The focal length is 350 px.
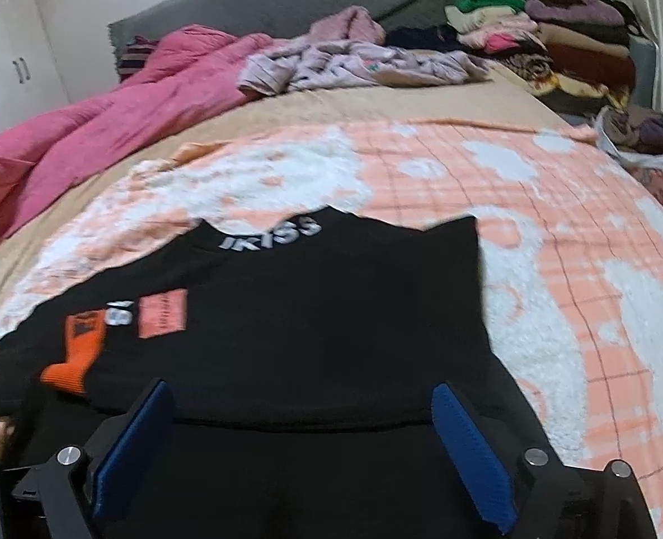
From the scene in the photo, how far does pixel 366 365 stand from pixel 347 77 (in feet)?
2.780

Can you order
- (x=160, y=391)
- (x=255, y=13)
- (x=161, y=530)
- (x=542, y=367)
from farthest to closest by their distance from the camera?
1. (x=255, y=13)
2. (x=542, y=367)
3. (x=161, y=530)
4. (x=160, y=391)

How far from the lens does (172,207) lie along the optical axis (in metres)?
0.428

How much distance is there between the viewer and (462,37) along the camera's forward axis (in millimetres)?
1336

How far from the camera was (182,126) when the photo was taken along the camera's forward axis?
0.792 metres

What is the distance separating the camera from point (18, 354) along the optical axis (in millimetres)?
237

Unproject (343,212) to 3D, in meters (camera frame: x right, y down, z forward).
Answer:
(0.012, -0.055, 0.329)

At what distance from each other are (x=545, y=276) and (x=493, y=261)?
50 mm

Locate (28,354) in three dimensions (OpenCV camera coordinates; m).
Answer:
(-0.299, 0.079, 0.234)

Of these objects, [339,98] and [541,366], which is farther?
[339,98]

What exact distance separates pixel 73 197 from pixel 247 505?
0.778 metres

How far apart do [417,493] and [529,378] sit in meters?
0.104

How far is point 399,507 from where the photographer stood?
141mm

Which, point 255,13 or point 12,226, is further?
point 255,13

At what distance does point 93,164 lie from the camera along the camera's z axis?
70.2 centimetres

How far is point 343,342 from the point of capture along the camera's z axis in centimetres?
22.2

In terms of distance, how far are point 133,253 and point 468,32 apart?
1.736 m

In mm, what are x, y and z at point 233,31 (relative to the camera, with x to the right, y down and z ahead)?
(-524, -1377, 1557)

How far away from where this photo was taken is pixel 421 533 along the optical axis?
129 millimetres

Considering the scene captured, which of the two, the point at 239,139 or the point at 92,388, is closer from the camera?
the point at 92,388

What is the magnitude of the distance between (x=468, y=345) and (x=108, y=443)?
197 mm

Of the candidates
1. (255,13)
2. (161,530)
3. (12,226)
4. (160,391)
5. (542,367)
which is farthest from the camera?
(255,13)

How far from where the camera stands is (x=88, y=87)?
1892 mm
